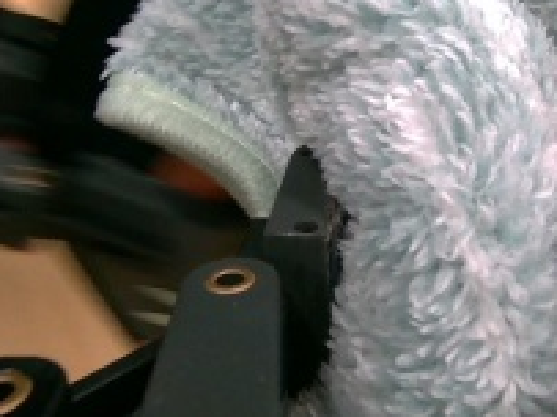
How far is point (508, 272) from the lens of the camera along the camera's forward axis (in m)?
0.07

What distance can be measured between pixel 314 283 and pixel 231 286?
0.01m

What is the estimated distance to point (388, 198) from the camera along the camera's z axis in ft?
0.25

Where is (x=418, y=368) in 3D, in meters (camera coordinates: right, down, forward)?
(0.017, 0.020, 0.072)

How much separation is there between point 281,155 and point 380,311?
0.03m

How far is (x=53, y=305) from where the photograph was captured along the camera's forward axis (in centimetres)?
24.5

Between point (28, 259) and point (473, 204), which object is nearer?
point (473, 204)

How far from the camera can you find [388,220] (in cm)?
7.7

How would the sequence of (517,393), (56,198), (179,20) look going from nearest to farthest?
1. (517,393)
2. (179,20)
3. (56,198)

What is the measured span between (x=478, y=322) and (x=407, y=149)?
0.077ft

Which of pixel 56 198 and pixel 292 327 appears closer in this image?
pixel 292 327

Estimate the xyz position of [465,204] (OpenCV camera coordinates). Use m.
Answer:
(0.024, 0.000, 0.073)

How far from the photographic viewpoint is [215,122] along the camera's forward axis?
3.96 inches

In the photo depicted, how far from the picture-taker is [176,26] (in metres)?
0.10

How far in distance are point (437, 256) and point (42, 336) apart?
0.649 feet

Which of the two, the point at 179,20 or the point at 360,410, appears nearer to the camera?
the point at 360,410

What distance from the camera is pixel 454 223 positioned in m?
0.07

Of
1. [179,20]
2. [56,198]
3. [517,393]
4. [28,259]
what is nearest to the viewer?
[517,393]

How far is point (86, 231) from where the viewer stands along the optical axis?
14.6 centimetres

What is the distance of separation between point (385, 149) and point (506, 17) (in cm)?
2.4

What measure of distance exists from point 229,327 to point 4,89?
10.6 centimetres

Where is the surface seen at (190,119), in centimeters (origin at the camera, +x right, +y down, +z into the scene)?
(-1.4, -1.5, 10.1)

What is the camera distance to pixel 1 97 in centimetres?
14.7
